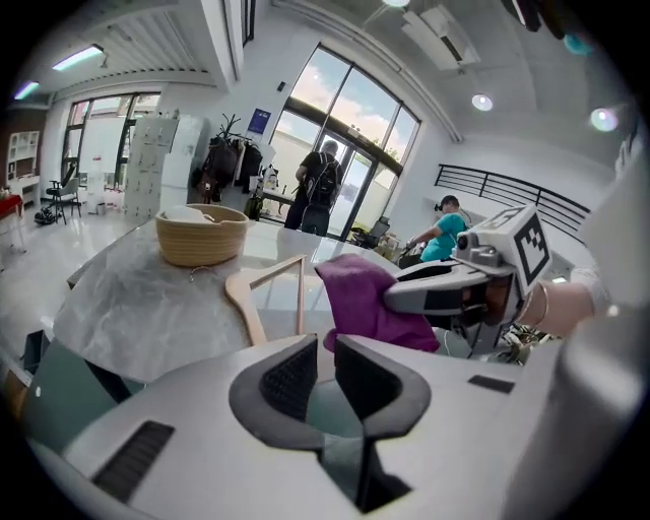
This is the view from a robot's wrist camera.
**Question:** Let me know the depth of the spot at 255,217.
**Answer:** Roughly 260 centimetres

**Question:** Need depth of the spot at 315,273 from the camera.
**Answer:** Roughly 43 centimetres

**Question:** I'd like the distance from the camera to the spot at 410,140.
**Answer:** Roughly 343 centimetres

